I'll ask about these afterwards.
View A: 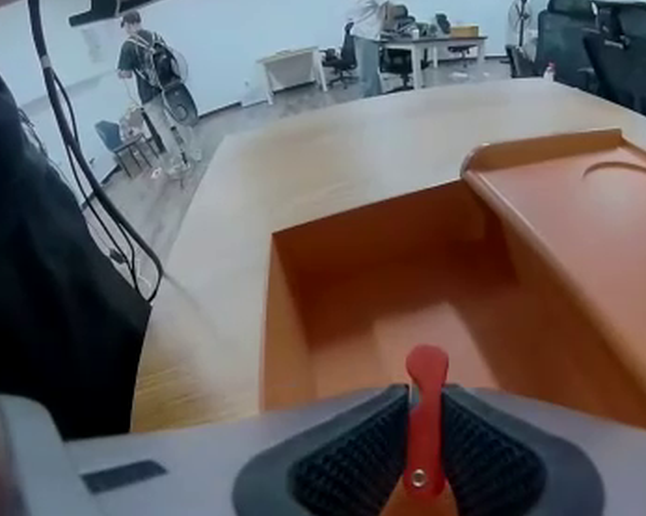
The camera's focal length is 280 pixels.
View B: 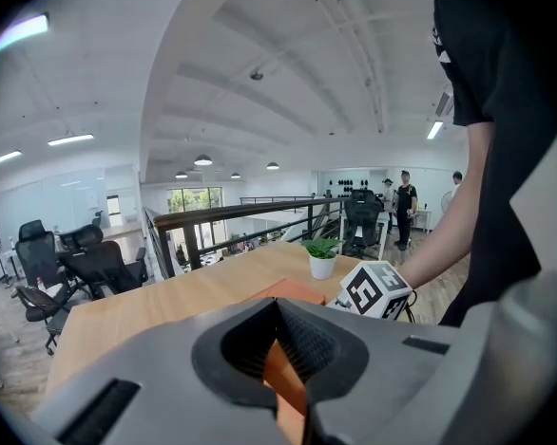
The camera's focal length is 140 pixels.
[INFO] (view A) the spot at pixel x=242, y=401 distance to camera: 16.7 centimeters
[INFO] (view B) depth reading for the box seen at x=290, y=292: 37.3 centimeters
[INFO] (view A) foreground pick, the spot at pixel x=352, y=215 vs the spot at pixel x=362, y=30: The spot at pixel x=352, y=215
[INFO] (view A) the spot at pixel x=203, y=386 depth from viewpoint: 18.3 centimeters
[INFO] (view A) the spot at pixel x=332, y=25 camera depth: 381.3 centimeters
